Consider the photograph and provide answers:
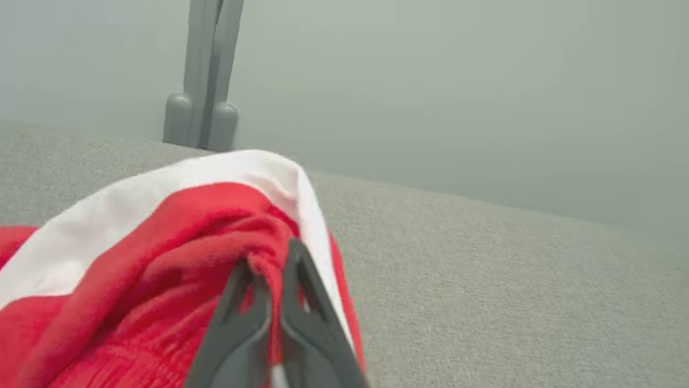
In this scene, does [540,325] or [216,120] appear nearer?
[540,325]

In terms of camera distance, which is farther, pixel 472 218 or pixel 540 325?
pixel 472 218

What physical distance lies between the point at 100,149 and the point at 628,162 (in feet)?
2.394

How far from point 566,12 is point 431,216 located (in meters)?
0.351

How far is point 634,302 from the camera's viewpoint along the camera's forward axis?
0.396 meters

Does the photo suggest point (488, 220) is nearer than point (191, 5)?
Yes

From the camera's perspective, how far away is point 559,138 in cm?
71.6

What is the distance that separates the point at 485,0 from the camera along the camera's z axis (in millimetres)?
579

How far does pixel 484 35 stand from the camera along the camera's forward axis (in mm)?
607

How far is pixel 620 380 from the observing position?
1.057 ft

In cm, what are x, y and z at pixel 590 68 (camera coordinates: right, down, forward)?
(30.3, -15.6, 64.8)

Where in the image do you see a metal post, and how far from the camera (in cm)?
(211, 17), 55.3 cm

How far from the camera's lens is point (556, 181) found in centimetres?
76.8

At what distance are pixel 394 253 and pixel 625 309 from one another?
18.6 cm

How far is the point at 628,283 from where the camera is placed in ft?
1.360

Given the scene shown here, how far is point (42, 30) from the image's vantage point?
0.524 meters

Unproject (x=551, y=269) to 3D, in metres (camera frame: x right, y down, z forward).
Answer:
(0.161, 0.060, 0.393)

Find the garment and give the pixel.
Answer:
(30, 357)

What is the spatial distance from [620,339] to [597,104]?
420 mm
